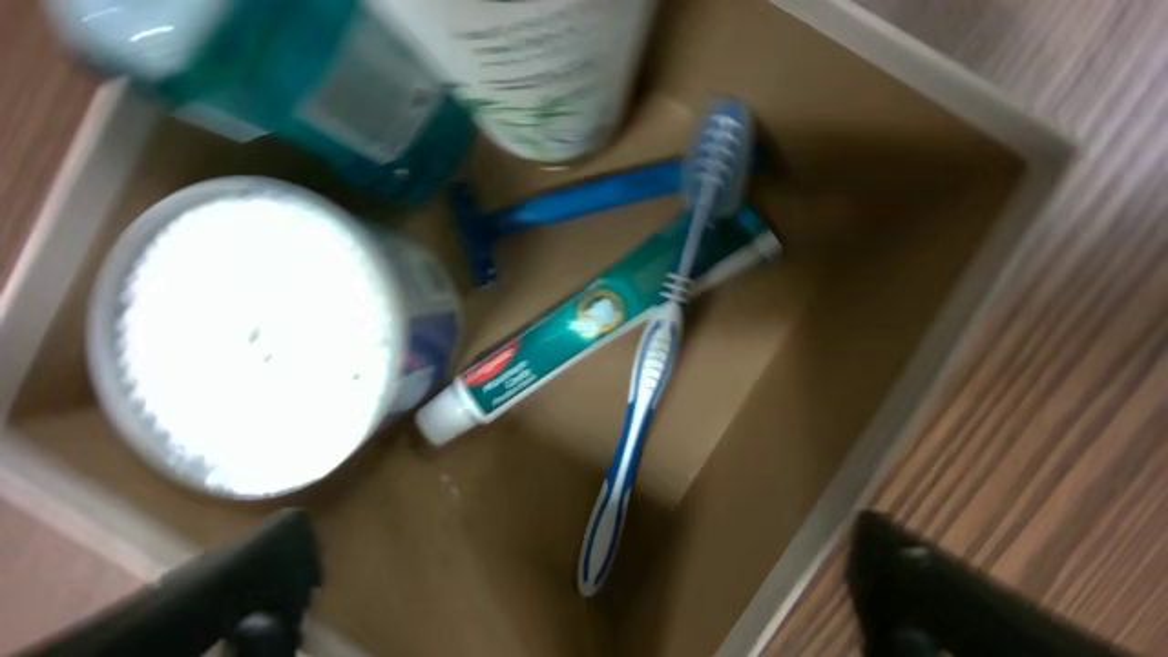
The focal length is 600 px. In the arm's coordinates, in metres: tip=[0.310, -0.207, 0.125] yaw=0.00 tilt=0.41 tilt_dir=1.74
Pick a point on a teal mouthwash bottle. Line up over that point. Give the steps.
Teal mouthwash bottle: at (294, 70)
Where the gripper would land: (607, 398)
Gap right in the image ≈ -0.060 m
Gap up in the image ≈ 0.083 m
Image right, in the arm's axes = (cos(yaw), sin(yaw)) = (cos(0.00), sin(0.00)) = (1.000, 0.000)
Image up, in the arm's axes = (-sin(yaw), cos(yaw)) = (0.000, 1.000)
Move = gap right * image right + gap up * image up = -0.060 * (1.000, 0.000) + 0.083 * (0.000, 1.000) = (-0.060, 0.083) m
Goal = tip + move = (0.310, -0.207) + (-0.060, 0.083) = (0.250, -0.124) m
Length of the move = sqrt((-0.060)^2 + 0.083^2) = 0.102 m
Lined up to begin with (within 0.02 m)? 0.102 >= 0.02, so no
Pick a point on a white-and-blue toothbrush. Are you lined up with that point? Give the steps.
White-and-blue toothbrush: at (719, 157)
Where the gripper would land: (607, 398)
Gap right in the image ≈ 0.035 m
Gap up in the image ≈ 0.084 m
Image right, in the arm's axes = (cos(yaw), sin(yaw)) = (cos(0.00), sin(0.00)) = (1.000, 0.000)
Image up, in the arm's axes = (-sin(yaw), cos(yaw)) = (0.000, 1.000)
Move = gap right * image right + gap up * image up = 0.035 * (1.000, 0.000) + 0.084 * (0.000, 1.000) = (0.035, 0.084) m
Goal = tip + move = (0.310, -0.207) + (0.035, 0.084) = (0.345, -0.123) m
Length of the move = sqrt(0.035^2 + 0.084^2) = 0.091 m
Lined up (within 0.02 m)? 0.091 >= 0.02, so no
